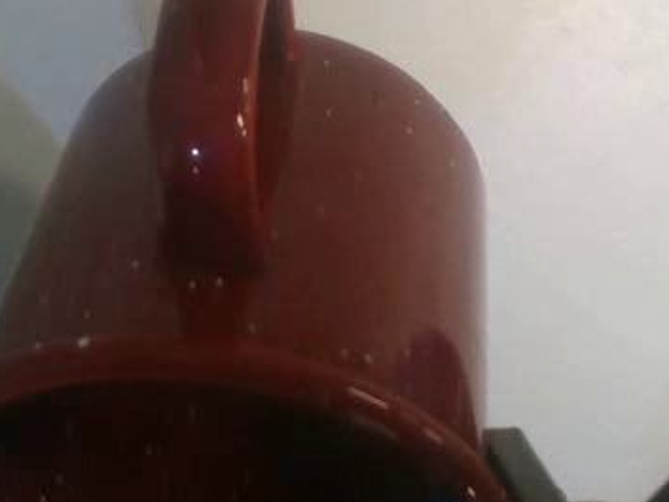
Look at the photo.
I'm wondering how far the red mug at (224, 358) is from the surface at (628, 99). Answer in centimeters. Number only.
20.0

The surface at (398, 279) and the surface at (90, 16): distance (centimeters)? Number only.
15.1

Pick the farther one: the surface at (398, 279) or the red mug at (224, 358).
surface at (398, 279)

Estimate depth: the surface at (114, 290). Answer in centimeters. Number only.
14.1

